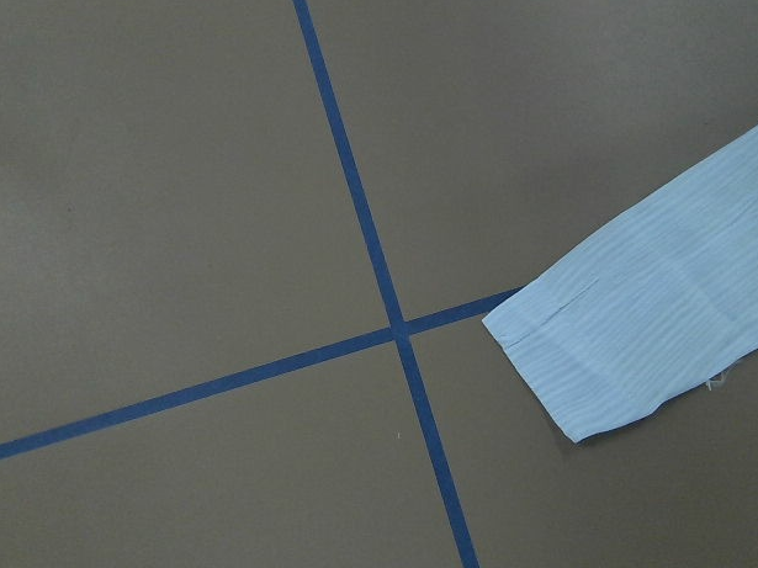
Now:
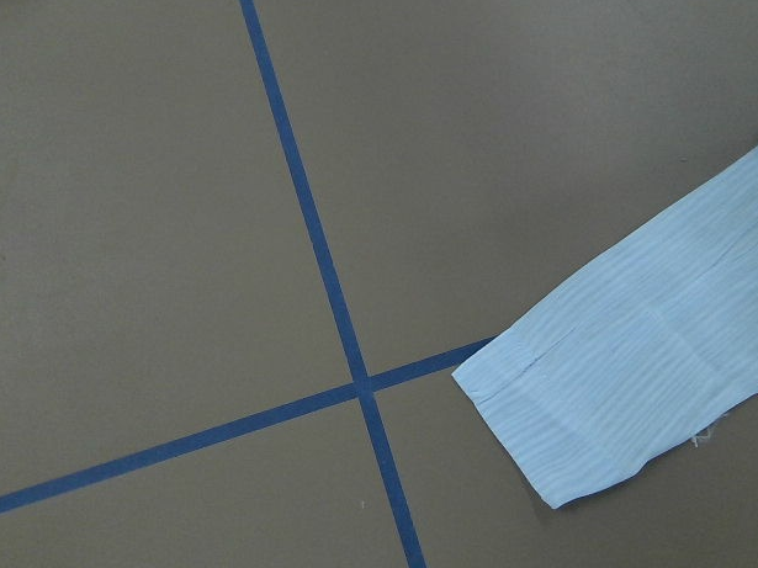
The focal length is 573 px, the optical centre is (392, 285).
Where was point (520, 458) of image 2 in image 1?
[545, 397]
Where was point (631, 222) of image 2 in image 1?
[654, 181]
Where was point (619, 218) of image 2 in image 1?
[643, 178]
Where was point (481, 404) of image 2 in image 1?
[509, 348]
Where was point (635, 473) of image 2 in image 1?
[651, 412]
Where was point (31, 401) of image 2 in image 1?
[97, 339]
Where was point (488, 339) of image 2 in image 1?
[517, 288]
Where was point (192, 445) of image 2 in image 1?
[244, 380]
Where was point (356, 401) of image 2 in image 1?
[393, 343]
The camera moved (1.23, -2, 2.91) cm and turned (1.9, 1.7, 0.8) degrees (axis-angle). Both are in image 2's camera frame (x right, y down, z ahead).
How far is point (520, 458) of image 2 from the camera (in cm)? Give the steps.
Same point in image 1: (545, 397)
Lens distortion: small
Corrected for the turn = (545, 397) rotated by (-1.9, -1.7, -0.8) degrees = (530, 414)
Parallax in y = 414 - 458 = -44 px
Pixels from centre = 414 - 285 = 129 px
Depth = (focal length * move down - pixels from centre * move ahead) / parallax = (573 * (-2) - 129 * 2.91) / (-44) = (-1146 - 375.39) / (-44) = -1521.39 / (-44) = 34.6 cm
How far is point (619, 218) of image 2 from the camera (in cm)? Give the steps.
Same point in image 1: (643, 178)
Lens distortion: small
Corrected for the turn = (643, 178) rotated by (-1.9, -1.7, -0.8) degrees = (620, 195)
Parallax in y = 195 - 218 = -23 px
Pixels from centre = 195 - 285 = -90 px
Depth = (focal length * move down - pixels from centre * move ahead) / parallax = (573 * (-2) - (-90) * 2.91) / (-23) = (-1146 - (-261.9)) / (-23) = -884.1 / (-23) = 38.4 cm
